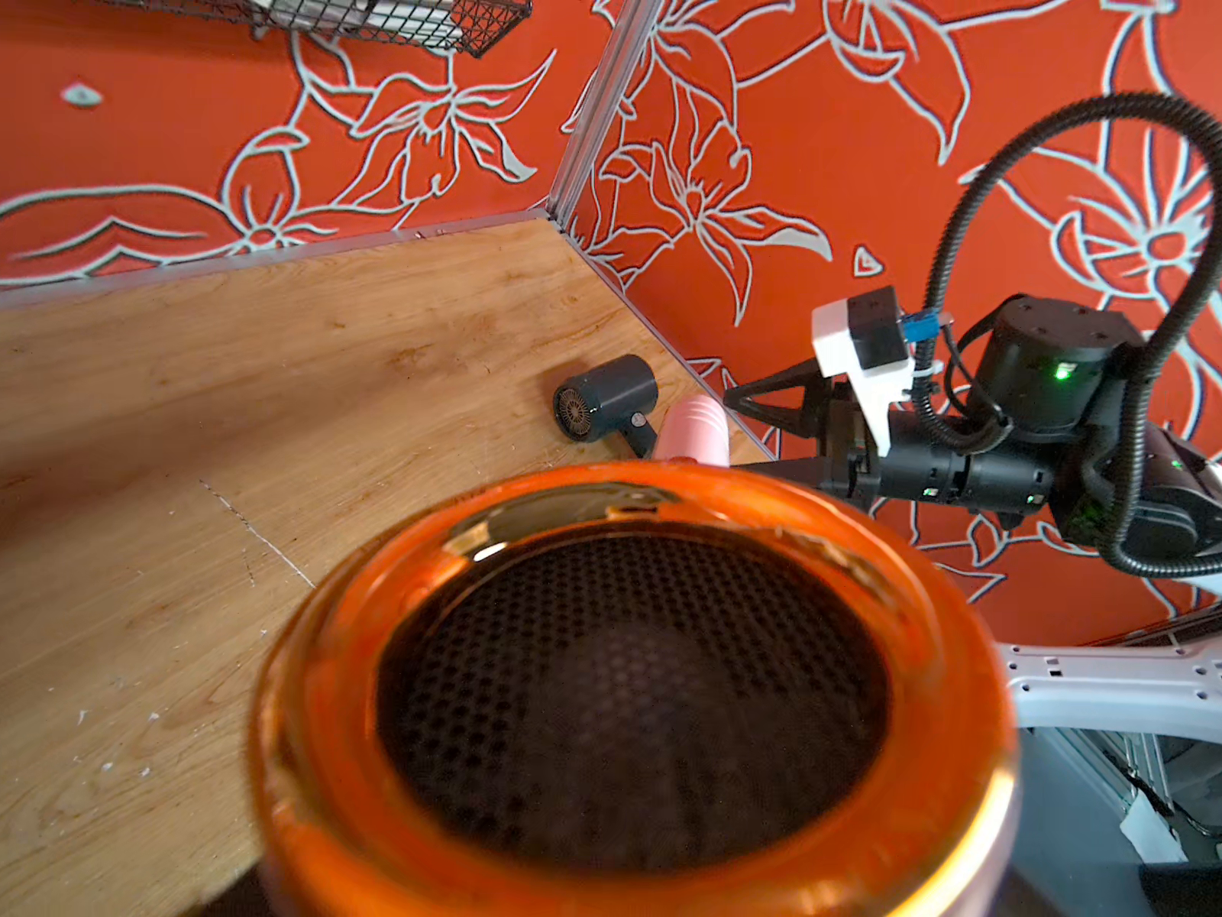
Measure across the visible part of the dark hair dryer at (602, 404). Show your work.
Actual size ≈ 11.2 cm
Edge pixels: (552, 403), (654, 406)
Size in the image = √((654 − 552)² + (406 − 403)²) = 102 px
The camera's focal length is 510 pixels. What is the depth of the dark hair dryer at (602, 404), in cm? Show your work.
Distance from the camera = focal length × actual size ÷ size in the image = 510 × 11.2 ÷ 102 = 56.0 cm
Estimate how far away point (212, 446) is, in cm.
34.8
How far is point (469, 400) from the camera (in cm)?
49.2
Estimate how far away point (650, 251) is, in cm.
74.5
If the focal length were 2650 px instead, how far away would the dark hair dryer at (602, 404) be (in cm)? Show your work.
Distance from the camera = focal length × actual size ÷ size in the image = 2650 × 11.2 ÷ 102 = 291.0 cm
